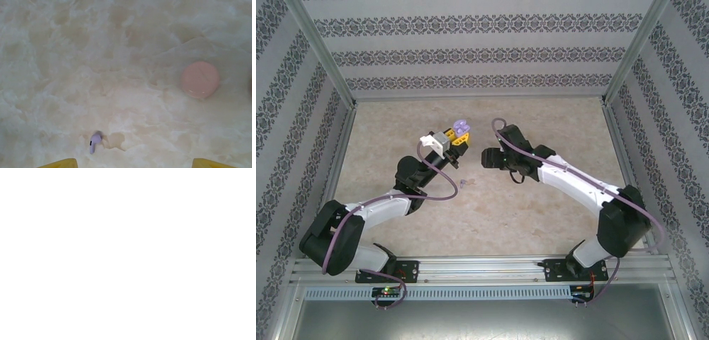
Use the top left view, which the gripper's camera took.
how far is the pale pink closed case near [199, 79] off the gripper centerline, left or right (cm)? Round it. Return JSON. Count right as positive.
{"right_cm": 9}

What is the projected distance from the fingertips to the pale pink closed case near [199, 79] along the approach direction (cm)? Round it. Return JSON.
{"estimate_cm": 14}

